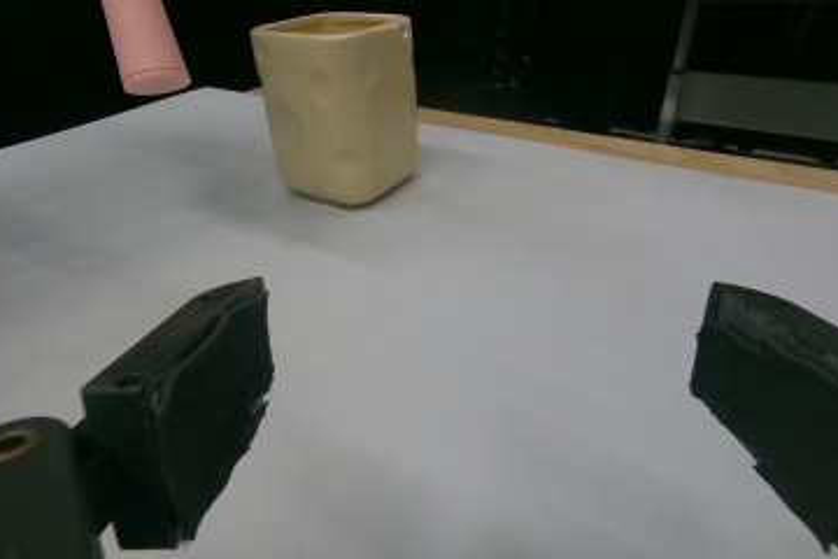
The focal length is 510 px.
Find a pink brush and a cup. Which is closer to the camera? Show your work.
Pink brush: at (140, 31), depth: about 23.6 cm
Cup: at (334, 57), depth: about 28.6 cm
Depths: 23.6 < 28.6
Answer: pink brush
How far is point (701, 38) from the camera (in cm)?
145.2
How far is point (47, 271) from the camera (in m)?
0.302
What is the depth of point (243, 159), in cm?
43.5
